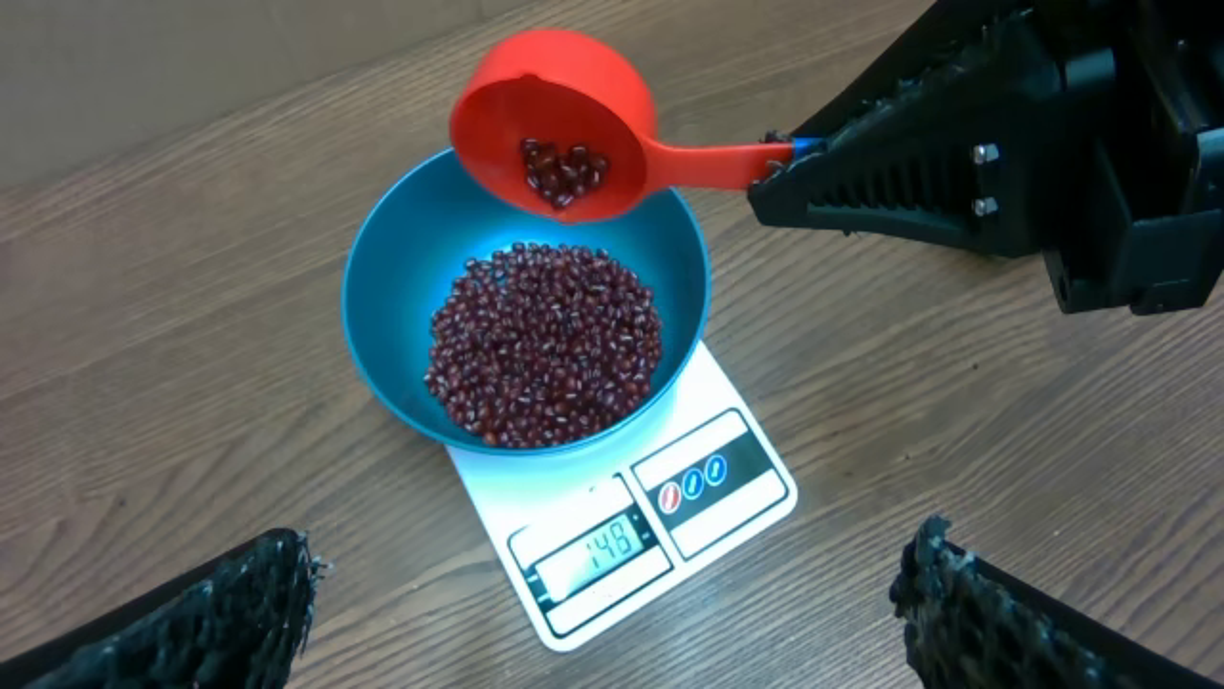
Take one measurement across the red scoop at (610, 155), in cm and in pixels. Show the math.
Real span ≈ 5.0 cm
Edges: (575, 221), (647, 88)
Span in the image = √((647 - 575)² + (221 - 88)²) = 151 px
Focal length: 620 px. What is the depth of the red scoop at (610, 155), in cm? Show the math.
Depth = focal length · real span / span in the image = 620 · 5.0 / 151 = 20.5 cm
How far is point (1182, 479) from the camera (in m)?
0.35
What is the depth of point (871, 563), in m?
0.33
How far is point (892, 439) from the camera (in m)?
0.36
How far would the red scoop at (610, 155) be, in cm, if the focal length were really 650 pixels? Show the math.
Depth = focal length · real span / span in the image = 650 · 5.0 / 151 = 21.5 cm
